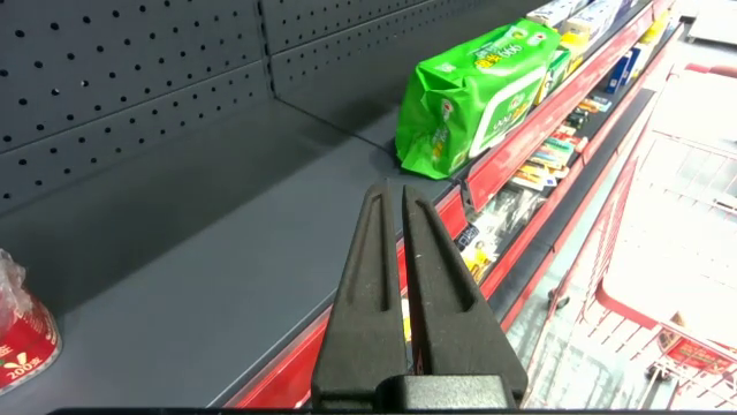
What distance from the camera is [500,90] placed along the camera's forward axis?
1.116 feet

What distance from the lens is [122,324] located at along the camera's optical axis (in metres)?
0.28

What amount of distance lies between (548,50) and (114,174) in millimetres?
493

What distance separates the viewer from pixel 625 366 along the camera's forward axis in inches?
46.31

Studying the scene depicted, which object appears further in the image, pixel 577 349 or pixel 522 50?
pixel 577 349

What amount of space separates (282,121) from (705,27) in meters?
4.08

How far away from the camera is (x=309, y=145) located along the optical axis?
17.82 inches

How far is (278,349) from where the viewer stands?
10.38 inches

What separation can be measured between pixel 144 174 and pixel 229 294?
0.23 metres

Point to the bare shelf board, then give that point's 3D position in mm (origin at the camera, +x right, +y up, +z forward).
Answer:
(219, 265), at (-125, -43, 320)

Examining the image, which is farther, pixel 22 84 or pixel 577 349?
pixel 577 349

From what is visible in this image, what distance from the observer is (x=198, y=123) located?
0.49m

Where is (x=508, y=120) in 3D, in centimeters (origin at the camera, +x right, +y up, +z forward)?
(14.6, 9.7, 39.7)

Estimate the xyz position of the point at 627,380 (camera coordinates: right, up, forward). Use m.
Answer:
(0.783, -0.505, 1.151)

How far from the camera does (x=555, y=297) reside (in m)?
1.19

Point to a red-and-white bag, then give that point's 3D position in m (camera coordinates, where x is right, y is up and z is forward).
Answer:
(23,345), at (-0.217, -0.083, 0.240)

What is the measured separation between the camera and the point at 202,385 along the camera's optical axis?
0.809 ft

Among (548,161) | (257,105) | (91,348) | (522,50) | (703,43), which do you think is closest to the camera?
(91,348)

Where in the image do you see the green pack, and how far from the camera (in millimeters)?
(478, 93), 323 millimeters

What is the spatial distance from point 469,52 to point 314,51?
0.29 meters
